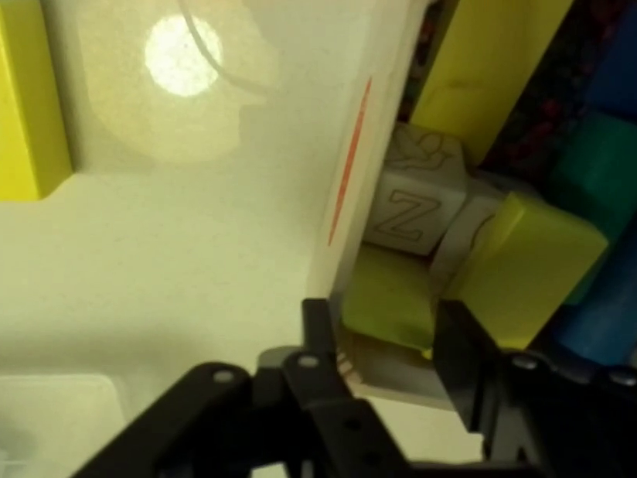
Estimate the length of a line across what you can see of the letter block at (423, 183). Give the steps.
Actual size ≈ 3.9 cm
Edge pixels: (405, 252), (438, 132)
Size in pixels = √((438 − 405)² + (252 − 132)²) = 124 px
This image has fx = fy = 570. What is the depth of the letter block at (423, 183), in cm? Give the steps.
Distance = focal length × actual size / size in pixels = 570 × 3.9 / 124 = 17.9 cm
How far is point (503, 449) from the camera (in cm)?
12.1
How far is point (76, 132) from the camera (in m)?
0.208
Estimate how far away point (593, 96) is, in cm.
17.4
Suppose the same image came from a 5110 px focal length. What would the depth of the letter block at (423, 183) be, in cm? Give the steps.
Distance = focal length × actual size / size in pixels = 5110 × 3.9 / 124 = 160.7 cm
